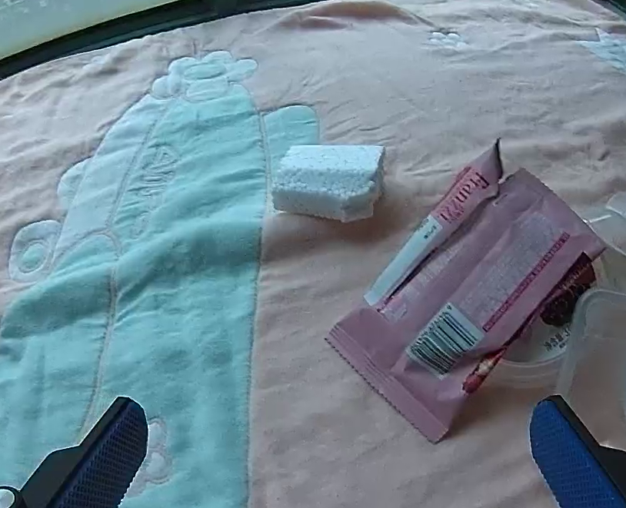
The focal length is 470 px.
[request] Tell me the distance from the viewpoint to pixel 464,141. A rough figure will do.
[reply] roughly 13 inches
[request] From where this photo was taken, how far away is pixel 441,496? A rough figure will do.
[reply] roughly 7 inches
[request] Which is the closer of the two, pixel 118,149 or pixel 294,204?
[reply] pixel 294,204
[request] Looking at this photo, what's the depth of pixel 239,214? A rough figure will do.
[reply] roughly 12 inches
[request] Please verify whether the lens is less than 5 inches from pixel 592,338. True or false?
[reply] false
[request] Need depth of pixel 454,366 from the camera. A rough figure will do.
[reply] roughly 8 inches
